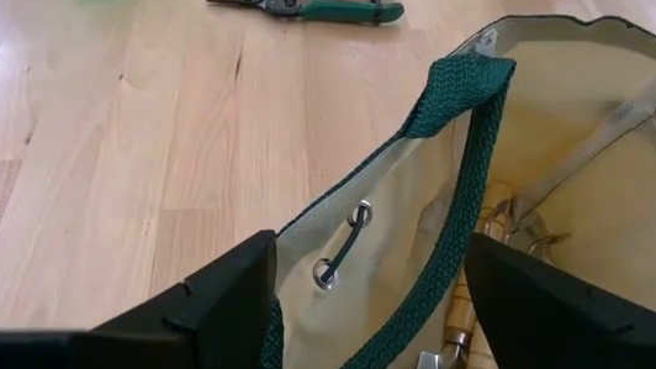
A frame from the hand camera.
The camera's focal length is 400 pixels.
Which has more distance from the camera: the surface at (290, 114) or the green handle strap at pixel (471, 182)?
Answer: the surface at (290, 114)
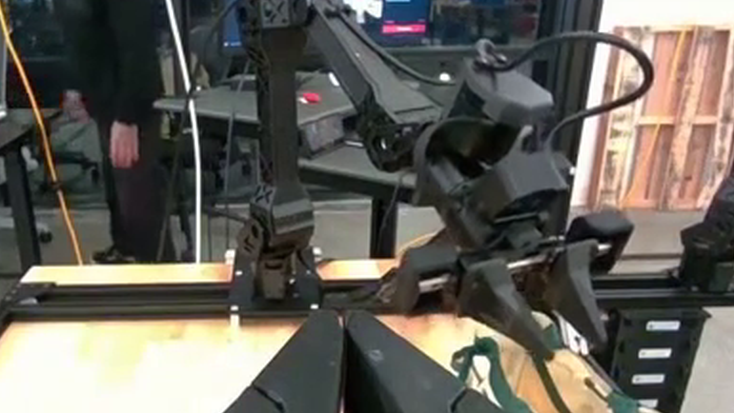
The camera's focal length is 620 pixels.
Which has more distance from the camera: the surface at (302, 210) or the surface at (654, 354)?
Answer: the surface at (654, 354)
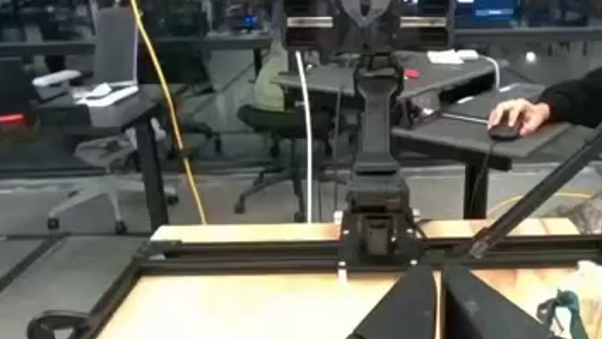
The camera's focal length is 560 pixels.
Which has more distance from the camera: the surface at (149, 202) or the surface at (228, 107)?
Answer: the surface at (228, 107)
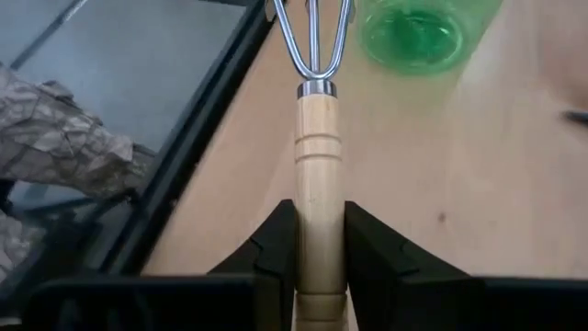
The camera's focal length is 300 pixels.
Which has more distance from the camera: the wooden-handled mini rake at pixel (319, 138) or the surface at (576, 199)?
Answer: the surface at (576, 199)
